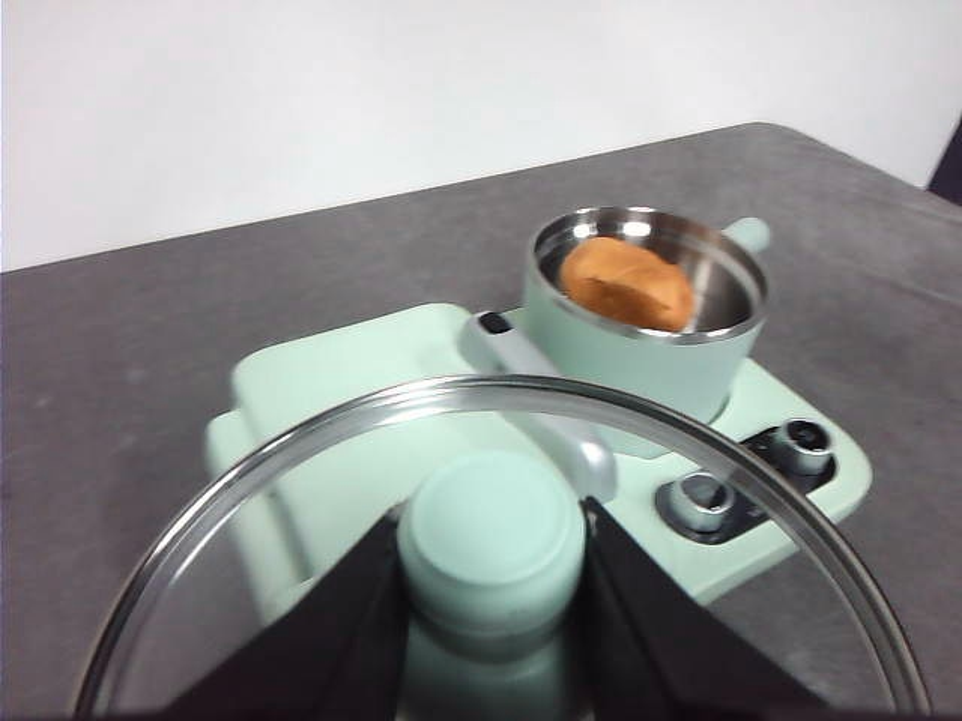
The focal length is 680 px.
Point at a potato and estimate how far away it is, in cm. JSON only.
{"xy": [627, 283], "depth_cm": 44.3}
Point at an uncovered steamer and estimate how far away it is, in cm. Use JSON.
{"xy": [645, 338], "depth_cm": 39.1}
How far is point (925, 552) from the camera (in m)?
0.46
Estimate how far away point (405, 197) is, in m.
0.79
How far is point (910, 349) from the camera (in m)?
0.63
